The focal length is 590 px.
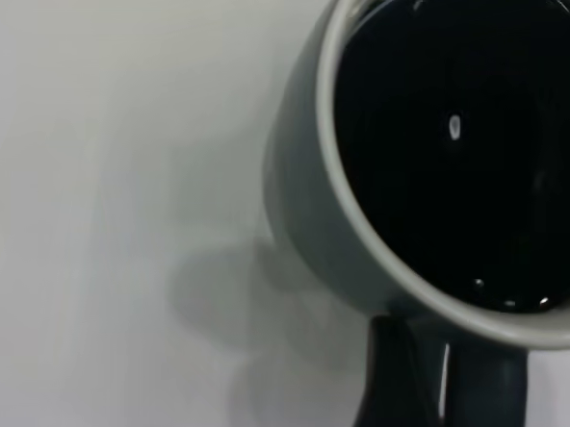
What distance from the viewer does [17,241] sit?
205mm

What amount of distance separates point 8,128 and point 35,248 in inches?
1.70

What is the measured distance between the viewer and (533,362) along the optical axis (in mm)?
199

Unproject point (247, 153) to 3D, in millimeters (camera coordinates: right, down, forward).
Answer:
(-13, -21, 207)

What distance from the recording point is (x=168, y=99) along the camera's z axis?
0.21m

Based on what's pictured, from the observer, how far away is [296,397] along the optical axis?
0.20 meters

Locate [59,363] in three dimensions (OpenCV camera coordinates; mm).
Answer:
(-76, 51, 200)

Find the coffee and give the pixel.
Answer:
[456, 131]

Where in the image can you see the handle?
(477, 390)

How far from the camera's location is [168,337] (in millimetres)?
201

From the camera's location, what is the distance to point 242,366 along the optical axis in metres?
0.20

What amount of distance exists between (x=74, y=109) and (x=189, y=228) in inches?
2.28

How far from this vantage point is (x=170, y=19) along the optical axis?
0.21 metres

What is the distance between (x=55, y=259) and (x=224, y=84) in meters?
0.08

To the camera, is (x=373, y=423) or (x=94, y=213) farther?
(x=94, y=213)

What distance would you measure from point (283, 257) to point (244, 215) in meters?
0.02

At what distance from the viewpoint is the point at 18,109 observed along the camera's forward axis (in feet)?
0.69

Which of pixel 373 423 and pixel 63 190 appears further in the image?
pixel 63 190
